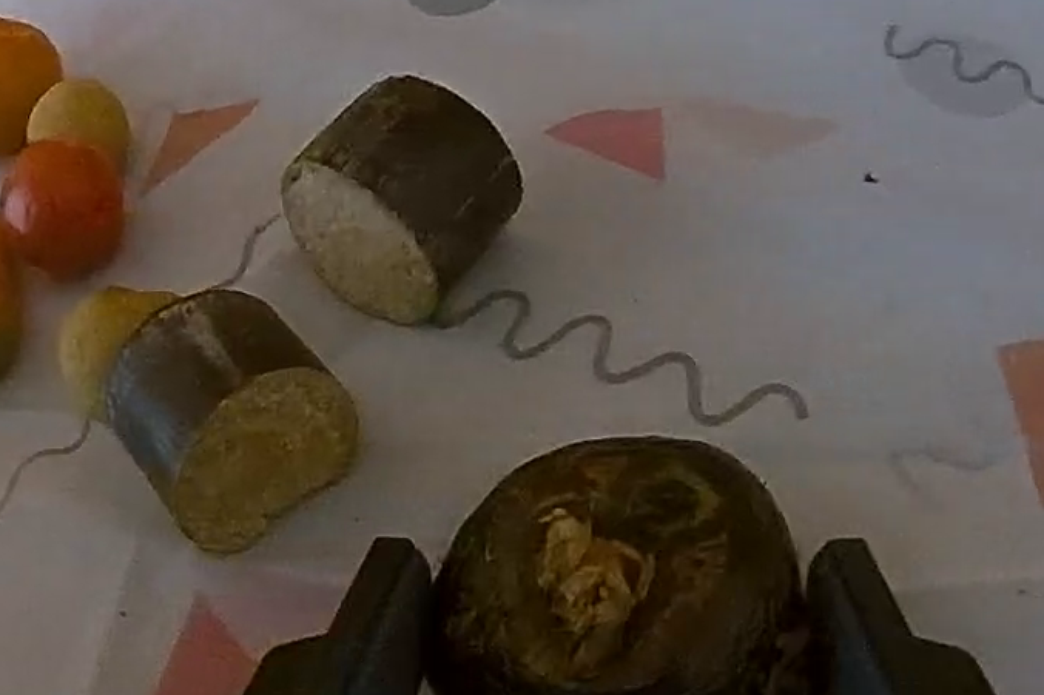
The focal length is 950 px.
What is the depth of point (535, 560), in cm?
10.4
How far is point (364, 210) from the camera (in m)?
0.145
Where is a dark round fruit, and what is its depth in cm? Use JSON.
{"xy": [639, 664], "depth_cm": 9.7}
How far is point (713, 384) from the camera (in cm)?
14.8
